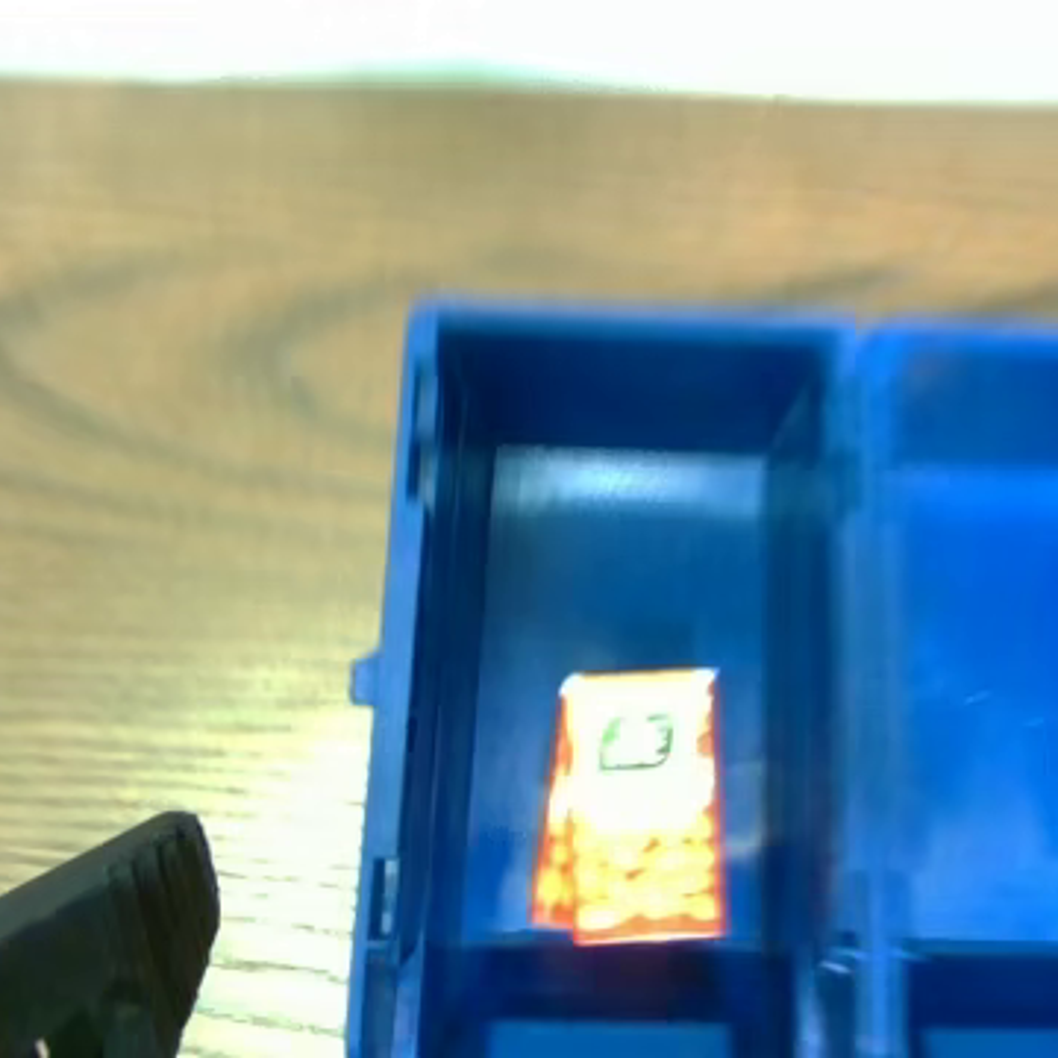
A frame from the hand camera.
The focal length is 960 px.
(1) Need to know how long the orange candy pack at pixel (642, 800) is before moving on. I need it in centimetres. Round it. Just the number.
Solution: 6
